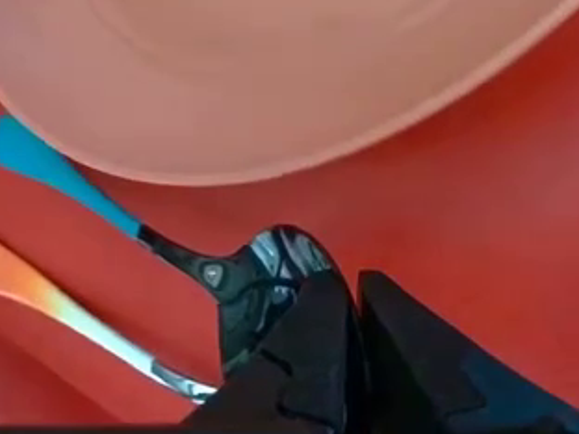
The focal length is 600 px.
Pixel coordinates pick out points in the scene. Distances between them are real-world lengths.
### How far does the spot at <30, 151> sit from the spot at <362, 30>?
139 millimeters

### distance camera the spot at <559, 134>
134 millimeters

### I want to know how far the spot at <15, 366> is from the camera.
223 millimeters

### What's the as-the-crow-flies distance from the spot at <559, 134> to the spot at <409, 423>?
89 millimeters

### the depth at the spot at <169, 93>?
171 millimeters

### How do the spot at <362, 30> and the spot at <409, 423> compare, which is closer to the camera?
The spot at <409, 423>

### So how far away from us is the spot at <30, 151> in this picture?
227 millimeters

### What's the camera's distance to the spot at <141, 69>?
183 millimeters

